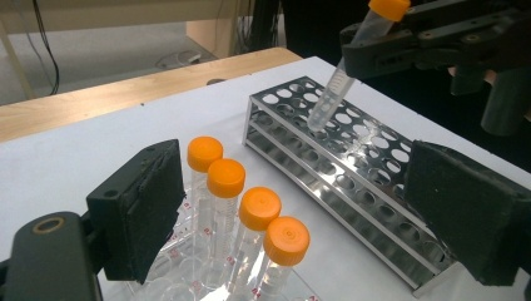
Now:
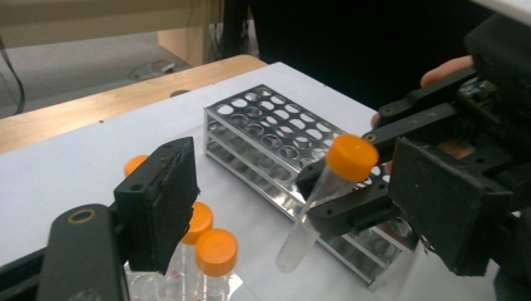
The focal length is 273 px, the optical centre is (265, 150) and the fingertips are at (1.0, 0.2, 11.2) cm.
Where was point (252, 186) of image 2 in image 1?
[292, 178]
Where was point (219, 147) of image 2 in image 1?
[261, 136]
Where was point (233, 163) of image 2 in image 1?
[272, 154]
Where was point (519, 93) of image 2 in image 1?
out of view
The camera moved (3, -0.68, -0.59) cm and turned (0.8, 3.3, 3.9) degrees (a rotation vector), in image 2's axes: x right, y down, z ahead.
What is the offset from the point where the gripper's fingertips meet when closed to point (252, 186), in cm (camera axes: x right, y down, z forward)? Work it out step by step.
Same point in image 1: (292, 178)
Lens distortion: small
With the camera's turn undone = (292, 178) rotated by (-0.8, -3.3, -3.9) degrees = (278, 180)
Disparity in x = 278 − 252 = 26 px
Pixels from centre = 278 − 265 = 13 px
Depth = (focal length × move right − pixels from centre × move ahead) / disparity = (273 × 3 − 13 × (-0.59)) / 26 = (819 − (-7.67)) / 26 = 826.67 / 26 = 31.8 cm
Right of the camera = (x − centre x) × depth / focal length = (252 − 265) × 31.8 / 273 = -1.5 cm
Down from the camera = (y − centre y) × depth / focal length = (186 − 150) × 31.8 / 273 = 4.2 cm
From the fingertips = (right, down, depth) − fingertips = (-1.5, 4.2, 31.8) − (1.0, 0.2, 11.2) = (-2.5, 4.0, 20.6) cm
Between the fingers? no
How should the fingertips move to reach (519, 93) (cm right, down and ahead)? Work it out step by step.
Same point in image 1: out of view, so can't triangulate
Depth by eye ≈ 12.1 cm
Right of the camera ≈ 11.4 cm
Down from the camera ≈ -2.6 cm
From the fingertips = (right, down, depth) − fingertips = (11.4, -2.6, 12.1) − (1.0, 0.2, 11.2) = (10.4, -2.8, 0.9) cm
Between the fingers? no
